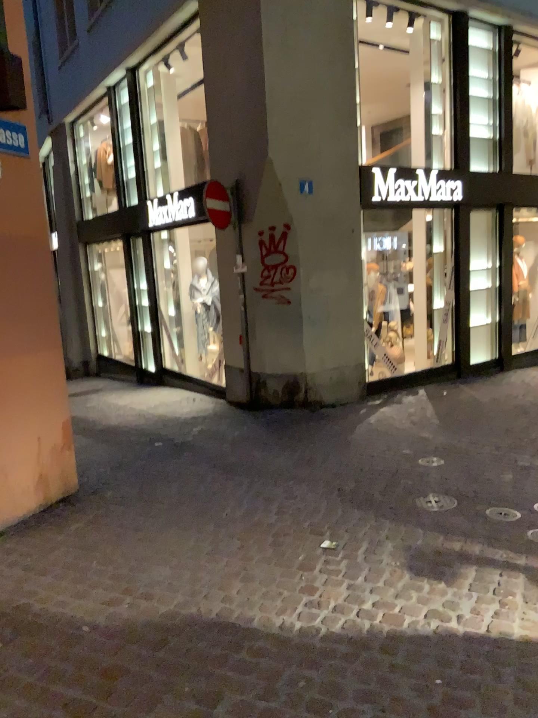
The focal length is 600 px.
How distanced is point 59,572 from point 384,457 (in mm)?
2783

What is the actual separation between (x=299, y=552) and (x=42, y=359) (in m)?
2.12

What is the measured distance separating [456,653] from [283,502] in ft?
6.00

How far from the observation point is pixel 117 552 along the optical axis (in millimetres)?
3254

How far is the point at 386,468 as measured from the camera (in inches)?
183

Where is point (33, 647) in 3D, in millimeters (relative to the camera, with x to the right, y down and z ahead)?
(-940, 1190, 2396)

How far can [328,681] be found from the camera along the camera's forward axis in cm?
217

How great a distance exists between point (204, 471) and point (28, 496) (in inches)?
52.3

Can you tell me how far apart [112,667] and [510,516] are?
2488 millimetres

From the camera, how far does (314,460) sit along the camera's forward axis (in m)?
4.92

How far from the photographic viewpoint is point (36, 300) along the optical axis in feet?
13.0

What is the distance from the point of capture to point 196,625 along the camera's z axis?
255cm

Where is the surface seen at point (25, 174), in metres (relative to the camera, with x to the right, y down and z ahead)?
(-1.56, -1.14, 3.83)

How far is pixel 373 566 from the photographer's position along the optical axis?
3037mm

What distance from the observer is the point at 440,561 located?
307 cm

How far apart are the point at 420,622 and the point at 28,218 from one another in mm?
3278

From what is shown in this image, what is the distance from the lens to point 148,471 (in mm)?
4672

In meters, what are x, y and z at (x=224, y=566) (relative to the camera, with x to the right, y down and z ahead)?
(-0.23, 1.11, 3.08)
